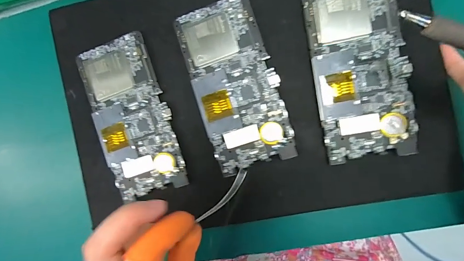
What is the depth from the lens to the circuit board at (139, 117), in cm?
27.1
